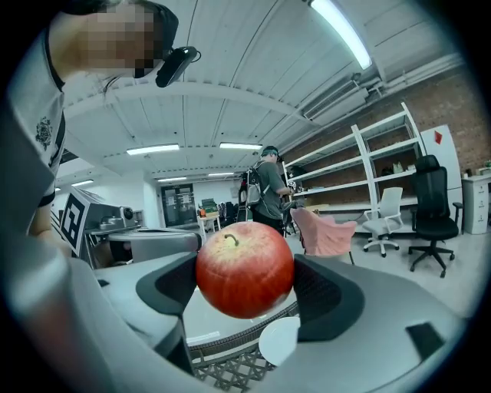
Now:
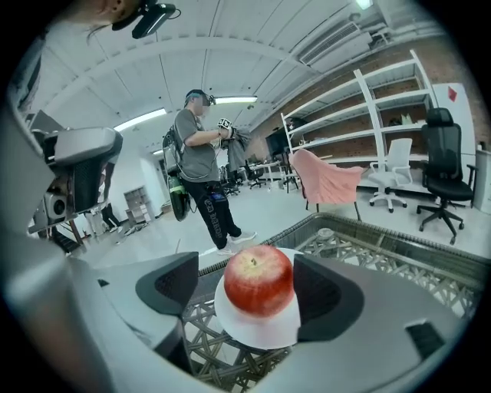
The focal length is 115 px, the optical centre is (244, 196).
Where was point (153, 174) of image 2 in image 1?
[153, 200]
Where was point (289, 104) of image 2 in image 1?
[290, 152]
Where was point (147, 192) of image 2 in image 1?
[144, 217]
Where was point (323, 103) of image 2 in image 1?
[321, 154]
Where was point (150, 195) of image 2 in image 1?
[147, 220]
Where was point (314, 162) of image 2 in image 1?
[313, 219]
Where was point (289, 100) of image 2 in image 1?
[290, 148]
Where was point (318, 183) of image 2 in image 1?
[317, 238]
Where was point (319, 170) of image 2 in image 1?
[317, 226]
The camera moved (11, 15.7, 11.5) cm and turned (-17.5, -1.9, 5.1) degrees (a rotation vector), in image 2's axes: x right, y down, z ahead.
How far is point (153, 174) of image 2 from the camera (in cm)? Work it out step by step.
Same point in image 1: (153, 200)
Lens distortion: too large to triangulate
Depth by eye: about 426.7 cm
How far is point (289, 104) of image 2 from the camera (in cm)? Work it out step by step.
Same point in image 1: (290, 152)
Lens distortion: too large to triangulate
Depth by eye: about 276.5 cm
